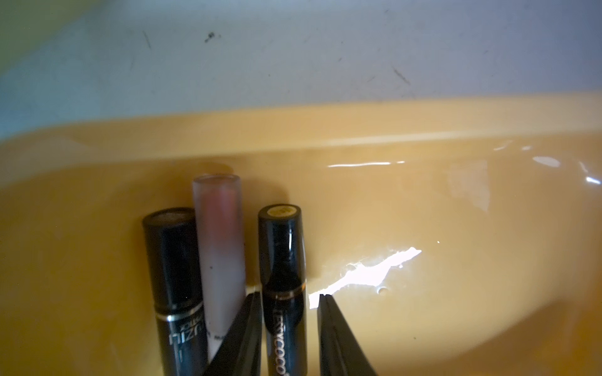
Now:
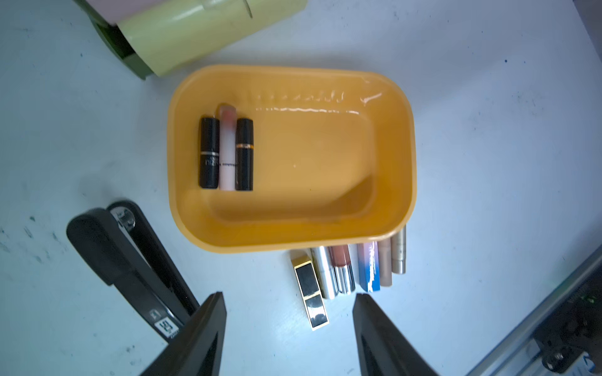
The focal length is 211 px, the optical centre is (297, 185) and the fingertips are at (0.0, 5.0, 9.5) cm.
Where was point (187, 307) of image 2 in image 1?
out of view
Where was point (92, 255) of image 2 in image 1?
out of view
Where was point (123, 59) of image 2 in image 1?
out of view
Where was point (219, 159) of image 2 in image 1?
[205, 319]
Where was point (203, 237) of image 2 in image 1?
out of view
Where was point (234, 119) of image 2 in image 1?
[237, 210]
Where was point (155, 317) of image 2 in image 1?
out of view
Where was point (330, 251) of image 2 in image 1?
out of view
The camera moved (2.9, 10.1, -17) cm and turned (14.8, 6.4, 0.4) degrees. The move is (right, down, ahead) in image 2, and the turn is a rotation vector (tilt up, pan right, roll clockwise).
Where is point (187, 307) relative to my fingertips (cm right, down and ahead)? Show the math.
Match in image 1: out of view, so can't triangulate
Depth ≈ 23.4 cm
Right of the camera ≈ -12.2 cm
Down from the camera ≈ 12.7 cm
Offset = (right, down, depth) − fingertips = (-12.2, 12.7, 23.4) − (0.0, 5.0, 9.5) = (-12.2, 7.7, 13.9) cm
Would the fingertips close on that exact spot? no
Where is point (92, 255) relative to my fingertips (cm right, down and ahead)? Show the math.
Match in image 1: out of view, so can't triangulate
Depth ≈ 18.2 cm
Right of the camera ≈ -17.6 cm
Down from the camera ≈ 5.7 cm
Offset = (right, down, depth) − fingertips = (-17.6, 5.7, 18.2) − (0.0, 5.0, 9.5) = (-17.6, 0.7, 8.7) cm
Would the fingertips close on that exact spot? no
